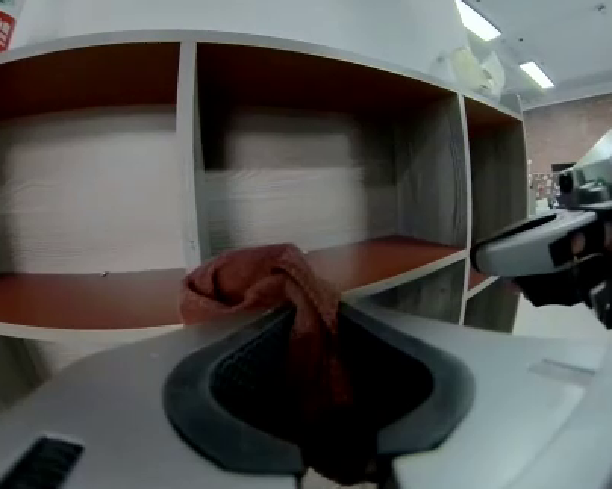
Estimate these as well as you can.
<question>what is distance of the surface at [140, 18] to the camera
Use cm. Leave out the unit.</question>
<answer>15.6</answer>
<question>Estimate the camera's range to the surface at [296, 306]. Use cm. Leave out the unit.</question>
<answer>10.3</answer>
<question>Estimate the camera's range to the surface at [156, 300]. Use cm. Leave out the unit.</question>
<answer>18.6</answer>
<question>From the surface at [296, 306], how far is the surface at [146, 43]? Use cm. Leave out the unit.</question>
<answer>19.3</answer>
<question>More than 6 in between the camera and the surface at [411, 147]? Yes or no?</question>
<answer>yes</answer>
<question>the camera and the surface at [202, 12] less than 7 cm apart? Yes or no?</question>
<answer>no</answer>
